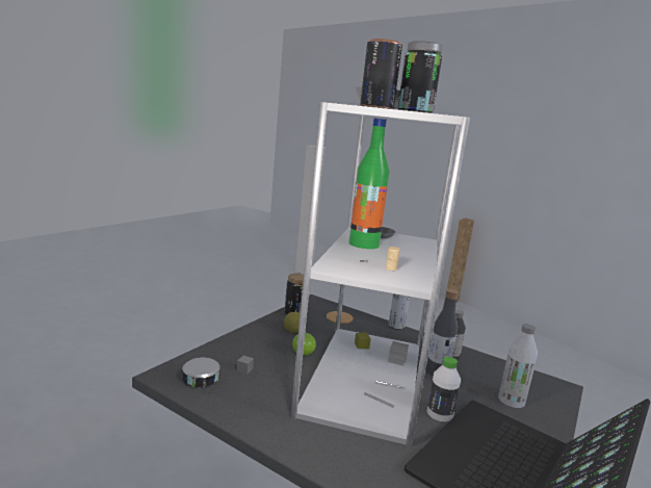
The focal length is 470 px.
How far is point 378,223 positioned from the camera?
1.111 m

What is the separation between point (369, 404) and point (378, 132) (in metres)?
0.615

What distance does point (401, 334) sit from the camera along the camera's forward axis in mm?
1450

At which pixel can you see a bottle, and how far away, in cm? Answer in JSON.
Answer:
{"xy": [443, 333], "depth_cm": 119.3}

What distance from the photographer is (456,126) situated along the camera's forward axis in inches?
47.12

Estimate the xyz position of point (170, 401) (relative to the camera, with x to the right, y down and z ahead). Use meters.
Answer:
(-0.339, 0.343, 1.026)

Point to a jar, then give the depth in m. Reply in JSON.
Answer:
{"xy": [293, 292], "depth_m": 1.462}

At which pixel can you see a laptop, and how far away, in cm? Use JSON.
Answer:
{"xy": [527, 456], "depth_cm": 94.0}

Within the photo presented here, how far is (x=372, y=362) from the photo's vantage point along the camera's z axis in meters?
1.240

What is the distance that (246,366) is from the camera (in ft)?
3.750

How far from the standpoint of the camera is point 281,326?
1421mm

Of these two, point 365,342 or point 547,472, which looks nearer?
point 547,472

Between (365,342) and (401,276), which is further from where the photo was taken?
(365,342)

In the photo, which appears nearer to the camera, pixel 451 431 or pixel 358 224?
pixel 451 431

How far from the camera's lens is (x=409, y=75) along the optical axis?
2.864ft

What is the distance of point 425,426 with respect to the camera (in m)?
1.022

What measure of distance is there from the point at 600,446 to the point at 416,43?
0.797 meters

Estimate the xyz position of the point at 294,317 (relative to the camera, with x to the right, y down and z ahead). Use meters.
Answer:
(-0.089, 0.214, 1.359)

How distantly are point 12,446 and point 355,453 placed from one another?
1893 millimetres

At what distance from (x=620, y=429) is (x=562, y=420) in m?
0.263
